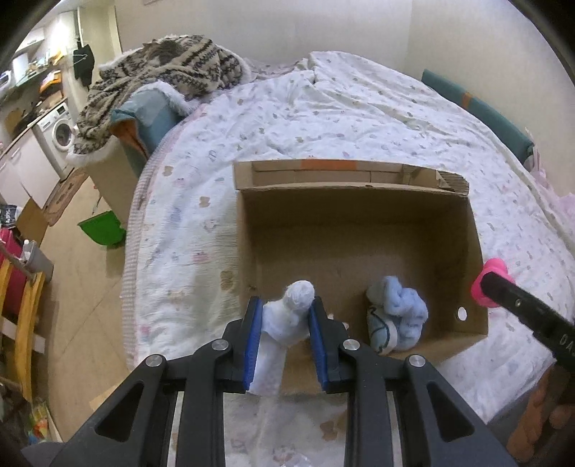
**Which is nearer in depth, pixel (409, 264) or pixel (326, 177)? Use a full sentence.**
Of pixel (409, 264) and pixel (326, 177), the one in front from the camera's view is pixel (409, 264).

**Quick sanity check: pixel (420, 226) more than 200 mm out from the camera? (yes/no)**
yes

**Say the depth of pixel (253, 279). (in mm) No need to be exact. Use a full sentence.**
In this image, the depth of pixel (253, 279) is roughly 245 mm.

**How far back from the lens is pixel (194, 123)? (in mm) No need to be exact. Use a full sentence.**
The camera sees pixel (194, 123) at a depth of 447 mm.

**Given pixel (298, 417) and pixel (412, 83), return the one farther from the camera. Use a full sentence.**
Comparing pixel (412, 83) and pixel (298, 417), the more distant object is pixel (412, 83).

